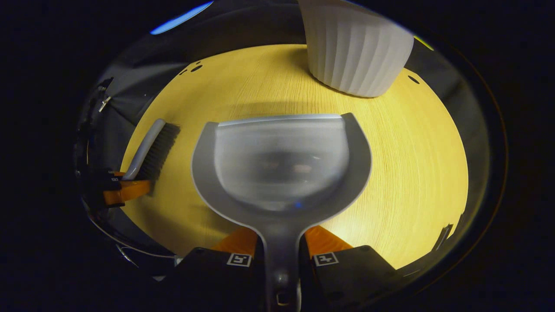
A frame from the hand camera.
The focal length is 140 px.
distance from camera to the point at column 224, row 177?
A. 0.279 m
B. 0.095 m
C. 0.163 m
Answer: C. 0.163 m
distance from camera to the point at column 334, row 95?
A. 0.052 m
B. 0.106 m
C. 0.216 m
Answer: C. 0.216 m
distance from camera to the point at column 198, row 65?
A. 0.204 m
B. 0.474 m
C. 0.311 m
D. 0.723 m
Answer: C. 0.311 m
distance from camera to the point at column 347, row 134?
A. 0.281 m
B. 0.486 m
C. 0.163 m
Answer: C. 0.163 m
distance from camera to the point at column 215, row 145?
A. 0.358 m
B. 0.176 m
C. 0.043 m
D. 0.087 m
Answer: B. 0.176 m
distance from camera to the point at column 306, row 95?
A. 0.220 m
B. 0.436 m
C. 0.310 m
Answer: A. 0.220 m
